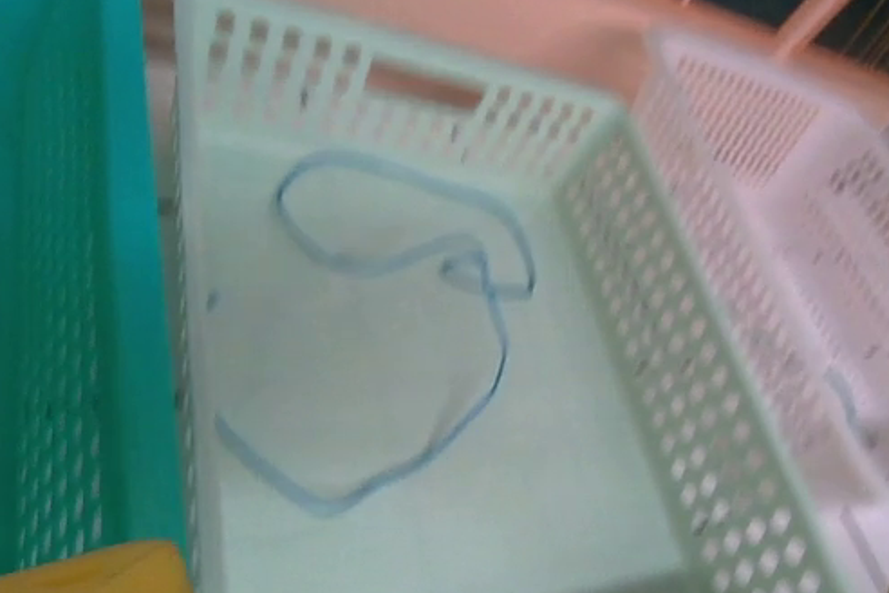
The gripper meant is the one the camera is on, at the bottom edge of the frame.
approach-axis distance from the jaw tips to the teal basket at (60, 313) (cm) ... 12.9
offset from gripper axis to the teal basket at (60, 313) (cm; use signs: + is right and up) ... -14.8, -2.5
